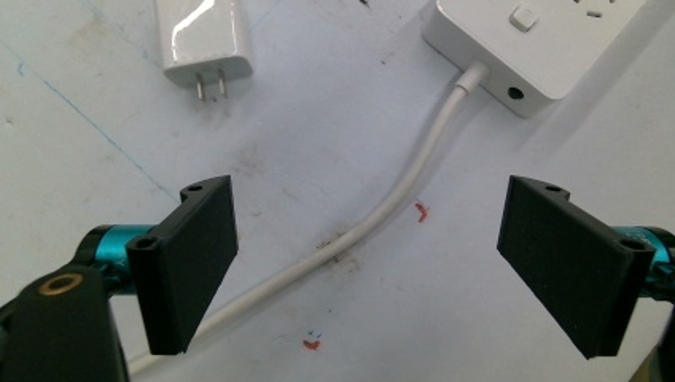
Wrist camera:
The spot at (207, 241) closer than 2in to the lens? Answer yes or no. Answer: No.
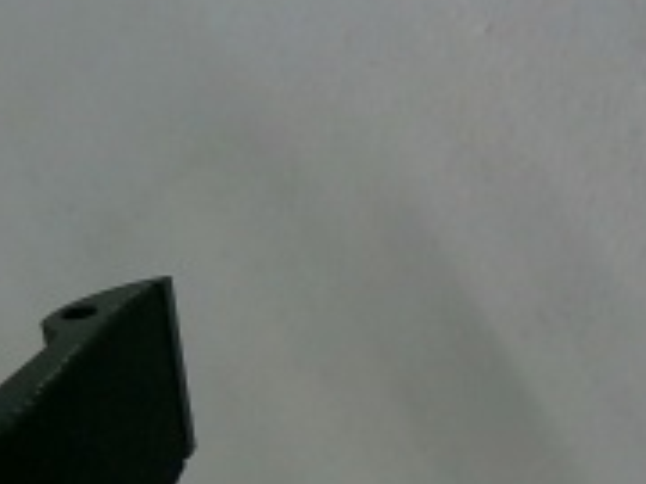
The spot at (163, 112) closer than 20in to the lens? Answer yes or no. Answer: Yes.
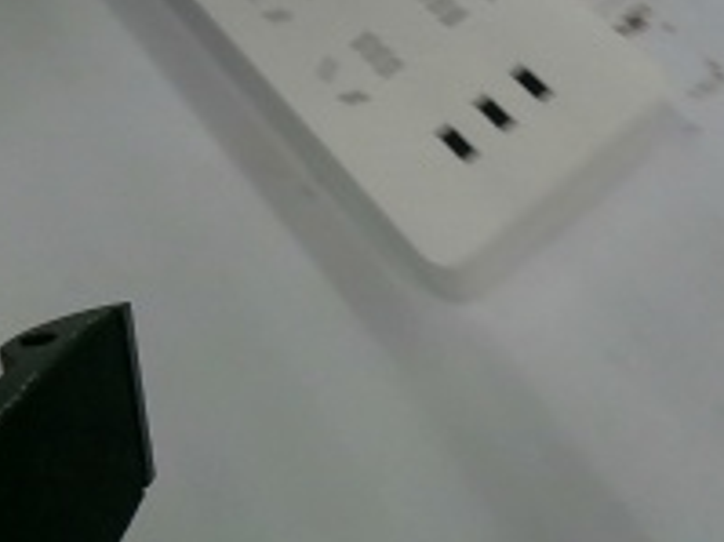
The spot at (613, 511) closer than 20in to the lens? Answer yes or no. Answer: Yes.
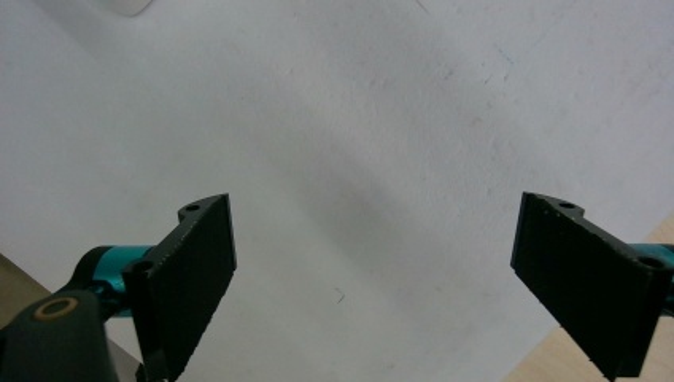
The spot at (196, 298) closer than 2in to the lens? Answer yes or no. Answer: No.
